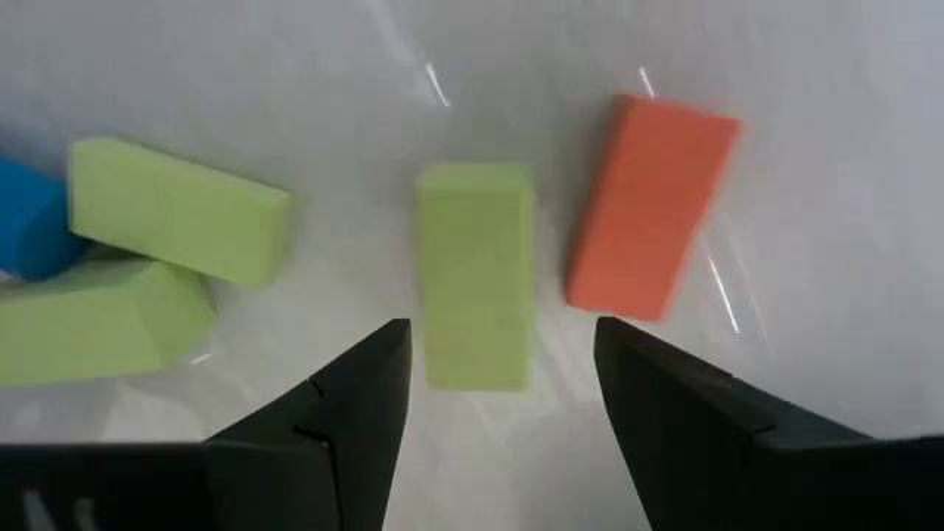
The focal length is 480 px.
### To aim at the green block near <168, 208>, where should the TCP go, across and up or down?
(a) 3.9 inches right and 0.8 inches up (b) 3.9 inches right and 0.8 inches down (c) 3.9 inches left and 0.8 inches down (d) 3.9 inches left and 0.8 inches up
d

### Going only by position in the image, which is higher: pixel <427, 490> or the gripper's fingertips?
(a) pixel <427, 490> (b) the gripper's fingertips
b

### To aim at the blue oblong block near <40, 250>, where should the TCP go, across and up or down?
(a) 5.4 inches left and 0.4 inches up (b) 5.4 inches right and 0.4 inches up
a

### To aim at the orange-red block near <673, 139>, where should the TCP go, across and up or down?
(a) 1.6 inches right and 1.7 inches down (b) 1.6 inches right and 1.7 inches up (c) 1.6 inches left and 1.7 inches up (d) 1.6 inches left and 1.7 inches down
b

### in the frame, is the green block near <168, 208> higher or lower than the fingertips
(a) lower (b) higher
b

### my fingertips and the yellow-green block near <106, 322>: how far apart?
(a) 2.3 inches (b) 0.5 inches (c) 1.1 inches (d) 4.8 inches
d

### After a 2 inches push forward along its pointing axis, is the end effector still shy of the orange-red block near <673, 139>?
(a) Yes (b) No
b

